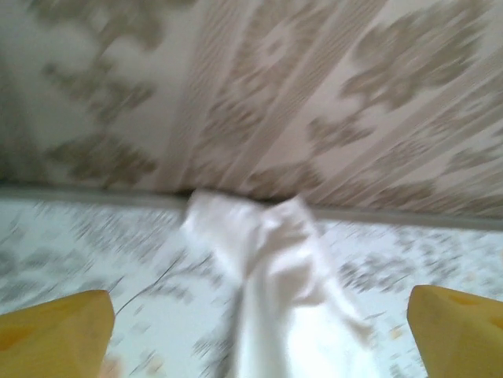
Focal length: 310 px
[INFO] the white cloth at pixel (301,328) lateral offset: Right: 3.5 cm
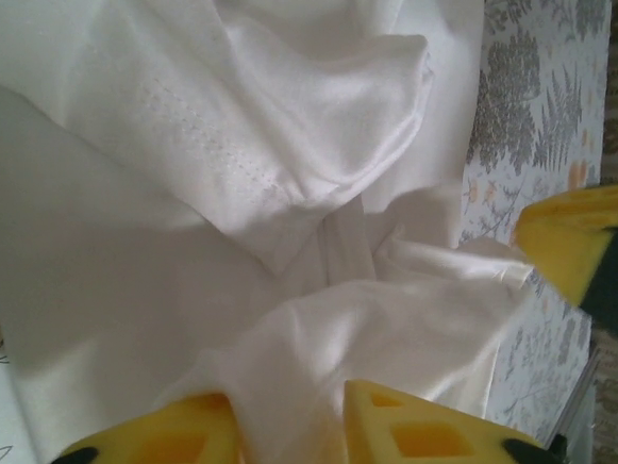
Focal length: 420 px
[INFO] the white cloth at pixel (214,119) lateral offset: Left: 2.6 cm
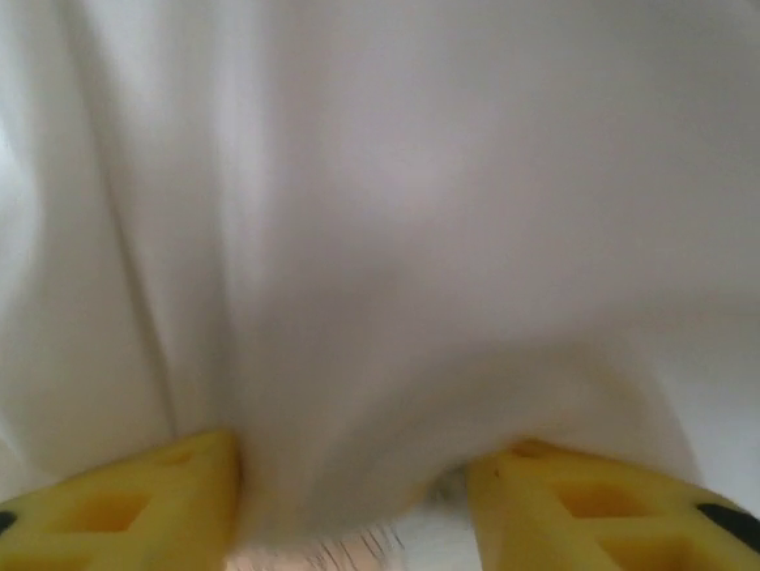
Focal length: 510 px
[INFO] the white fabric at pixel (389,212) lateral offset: Right: 0.6 cm
